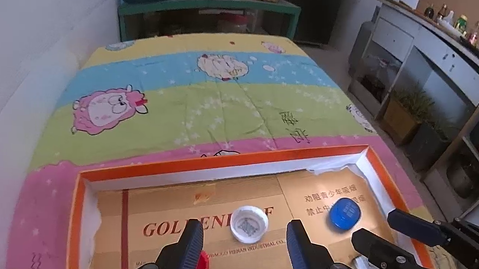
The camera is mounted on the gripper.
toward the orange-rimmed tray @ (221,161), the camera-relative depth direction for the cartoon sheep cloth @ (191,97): closer
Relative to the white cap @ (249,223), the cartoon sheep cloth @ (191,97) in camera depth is farther.
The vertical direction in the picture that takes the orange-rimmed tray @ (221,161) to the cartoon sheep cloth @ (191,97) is up.
